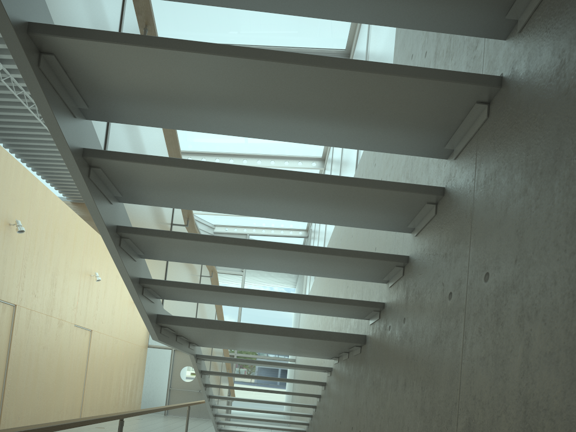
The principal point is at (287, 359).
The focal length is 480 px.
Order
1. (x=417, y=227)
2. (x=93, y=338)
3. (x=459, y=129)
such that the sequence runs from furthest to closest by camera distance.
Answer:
1. (x=93, y=338)
2. (x=417, y=227)
3. (x=459, y=129)

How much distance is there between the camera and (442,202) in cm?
201

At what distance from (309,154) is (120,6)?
855 centimetres

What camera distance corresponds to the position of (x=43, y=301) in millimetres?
8192

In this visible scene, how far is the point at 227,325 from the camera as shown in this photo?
135 inches

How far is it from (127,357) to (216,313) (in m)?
7.26

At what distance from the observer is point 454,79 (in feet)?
5.03

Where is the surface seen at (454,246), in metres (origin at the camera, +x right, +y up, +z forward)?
(0.64, 0.43, 1.83)

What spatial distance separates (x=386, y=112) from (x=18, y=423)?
7932mm

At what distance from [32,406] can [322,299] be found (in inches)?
278

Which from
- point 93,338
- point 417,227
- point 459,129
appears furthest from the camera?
point 93,338

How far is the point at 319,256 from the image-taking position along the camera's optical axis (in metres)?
2.52

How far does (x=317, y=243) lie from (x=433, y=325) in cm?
889

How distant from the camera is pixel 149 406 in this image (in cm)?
1505

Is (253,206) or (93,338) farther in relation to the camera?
(93,338)

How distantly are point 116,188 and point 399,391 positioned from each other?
169 centimetres

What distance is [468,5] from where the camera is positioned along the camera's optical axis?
1422 mm

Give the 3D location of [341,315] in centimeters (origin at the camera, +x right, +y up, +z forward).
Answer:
(37, 31, 334)

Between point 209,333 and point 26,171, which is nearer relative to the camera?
point 209,333

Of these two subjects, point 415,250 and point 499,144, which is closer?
point 499,144

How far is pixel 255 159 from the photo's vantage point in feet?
34.2

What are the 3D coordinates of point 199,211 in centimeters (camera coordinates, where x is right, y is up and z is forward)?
(-262, 438, 1421)

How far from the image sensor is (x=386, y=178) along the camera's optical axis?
3280 mm
